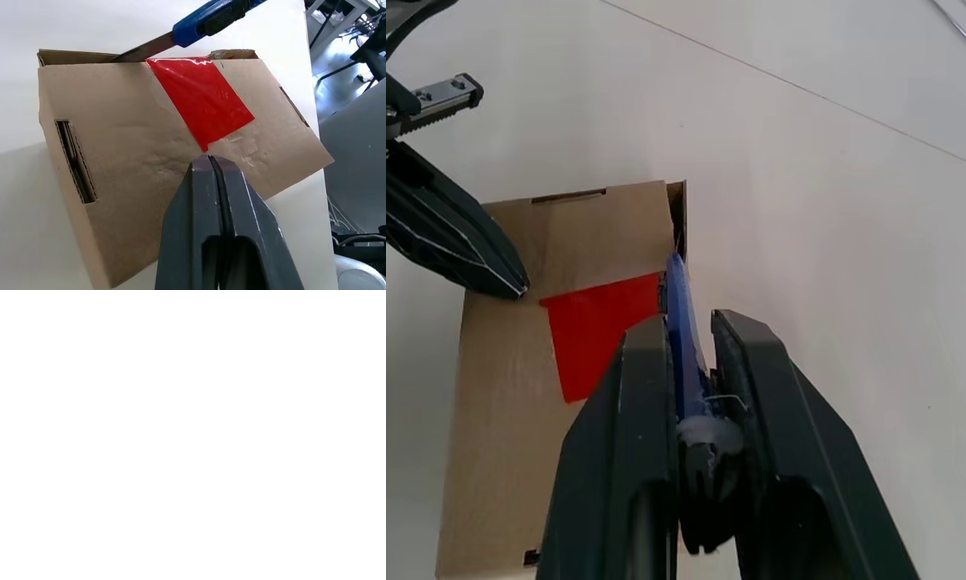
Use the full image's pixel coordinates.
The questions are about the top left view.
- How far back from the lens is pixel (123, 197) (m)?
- about 0.089 m
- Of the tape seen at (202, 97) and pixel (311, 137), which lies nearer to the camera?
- the tape seen at (202, 97)
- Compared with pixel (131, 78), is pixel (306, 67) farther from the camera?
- yes
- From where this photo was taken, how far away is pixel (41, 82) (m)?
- about 0.102 m
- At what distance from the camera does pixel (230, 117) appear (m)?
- about 0.133 m
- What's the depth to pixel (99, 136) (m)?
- about 0.098 m
